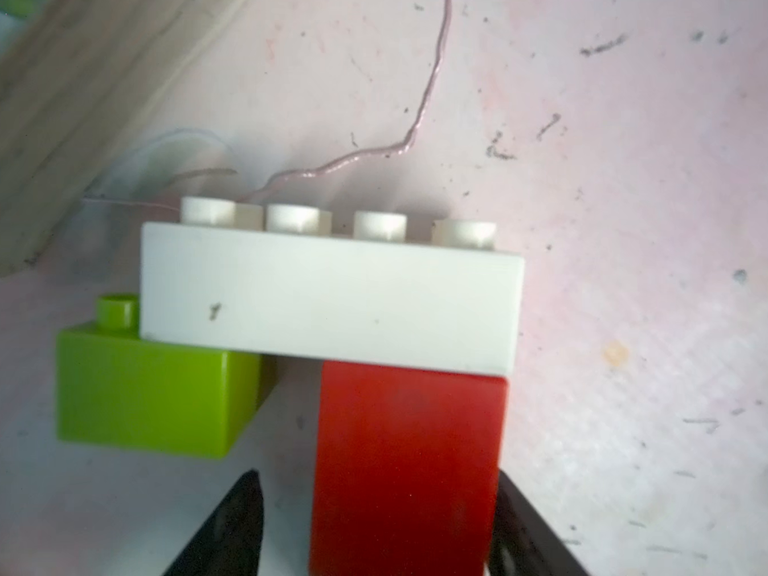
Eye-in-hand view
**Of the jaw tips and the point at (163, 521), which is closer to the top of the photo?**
The jaw tips.

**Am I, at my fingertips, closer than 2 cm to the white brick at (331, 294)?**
No.

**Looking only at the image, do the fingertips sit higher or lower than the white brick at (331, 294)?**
Lower.

